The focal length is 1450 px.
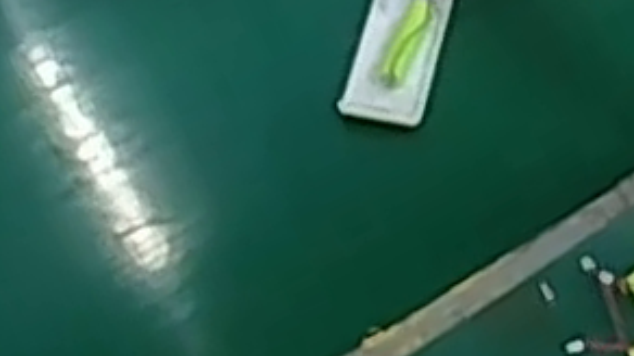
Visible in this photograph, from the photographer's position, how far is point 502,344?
63.0 centimetres

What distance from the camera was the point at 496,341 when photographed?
63.0 cm

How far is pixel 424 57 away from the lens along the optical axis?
0.72 m

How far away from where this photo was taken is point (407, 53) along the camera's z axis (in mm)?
722

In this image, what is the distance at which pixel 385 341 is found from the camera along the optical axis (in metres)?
0.64

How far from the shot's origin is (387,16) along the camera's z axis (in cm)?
73.4

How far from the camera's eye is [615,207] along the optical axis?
66.5 cm

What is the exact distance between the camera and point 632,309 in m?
0.61
